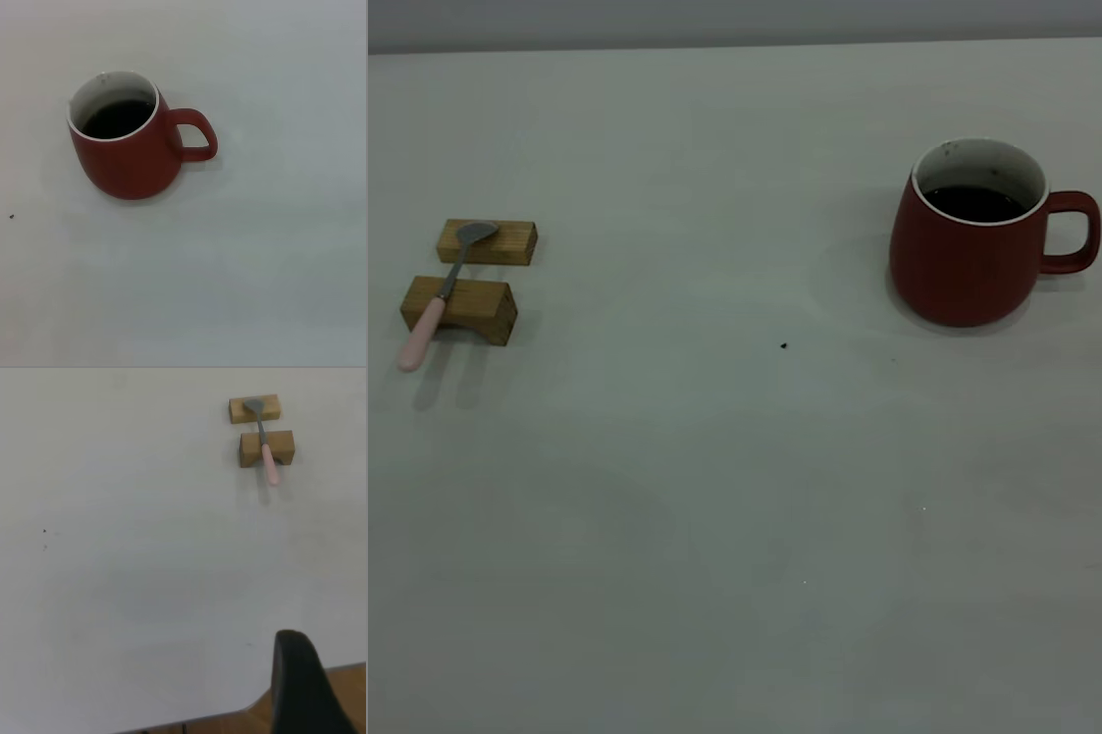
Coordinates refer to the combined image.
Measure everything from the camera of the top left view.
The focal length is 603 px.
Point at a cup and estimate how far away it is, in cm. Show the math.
Position in the image: (126, 149)
Endpoints: (99, 75), (170, 183)
Span in the image = √((170 − 99)² + (183 − 75)²) = 129 px
Real span ≈ 11.7 cm
Distance from the camera = focal length × real span ÷ span in the image = 603 × 11.7 ÷ 129 = 54.7 cm
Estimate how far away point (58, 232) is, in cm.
55.9
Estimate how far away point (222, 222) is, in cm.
55.8
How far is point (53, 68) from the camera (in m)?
0.660
